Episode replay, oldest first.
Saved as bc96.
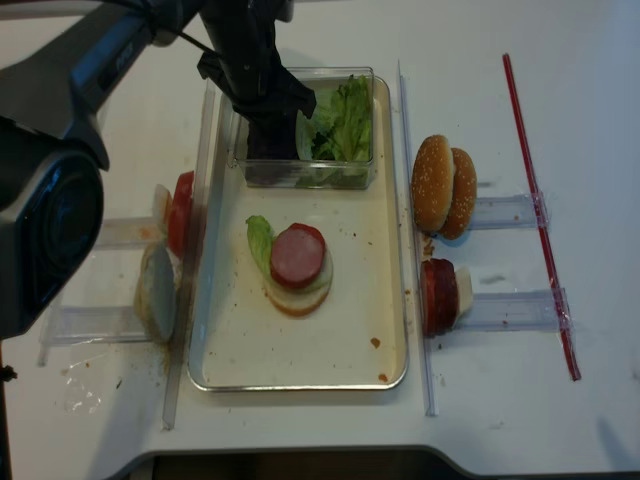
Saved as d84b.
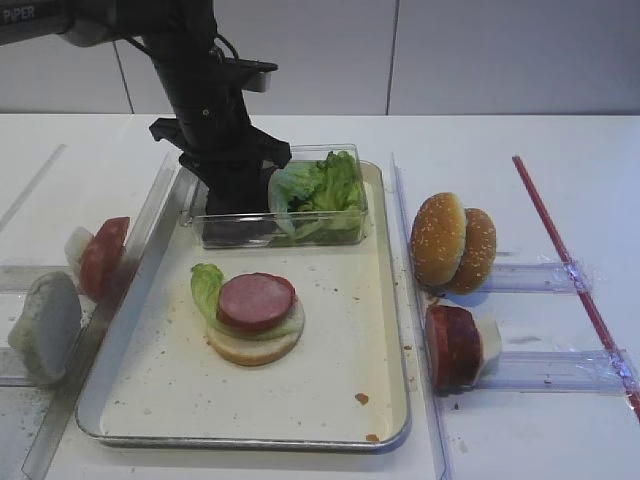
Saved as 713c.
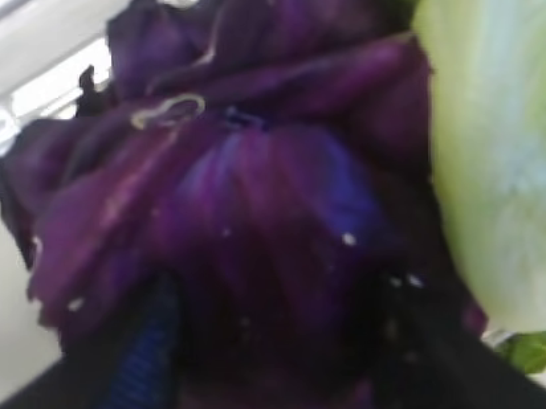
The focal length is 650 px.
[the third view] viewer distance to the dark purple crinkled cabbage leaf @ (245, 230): 10.3 cm
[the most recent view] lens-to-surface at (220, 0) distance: 10.6 cm
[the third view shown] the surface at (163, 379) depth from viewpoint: 10.6 cm
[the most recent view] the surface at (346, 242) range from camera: 10.2 cm
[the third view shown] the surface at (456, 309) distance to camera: 11.4 cm
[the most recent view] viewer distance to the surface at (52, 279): 10.8 cm
